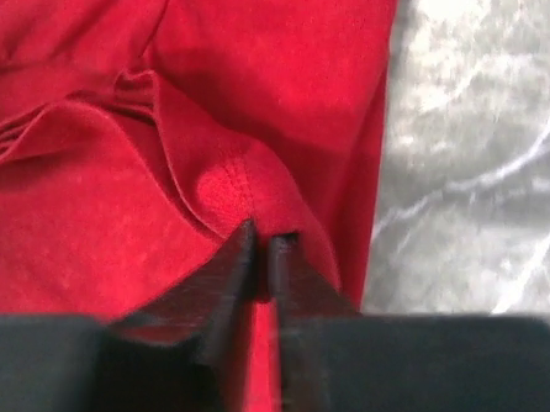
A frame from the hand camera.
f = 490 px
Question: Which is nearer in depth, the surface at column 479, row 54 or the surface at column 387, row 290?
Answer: The surface at column 479, row 54.

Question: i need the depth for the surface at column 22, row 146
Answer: Around 20.2 cm.

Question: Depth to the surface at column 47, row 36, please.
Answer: Around 19.8 cm.

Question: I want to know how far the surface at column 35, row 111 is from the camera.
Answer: Around 20.7 cm.

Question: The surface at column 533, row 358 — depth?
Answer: Around 3.2 cm.

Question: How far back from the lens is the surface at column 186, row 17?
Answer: Around 17.9 cm.

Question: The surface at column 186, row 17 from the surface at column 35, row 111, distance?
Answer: Around 8.1 cm.

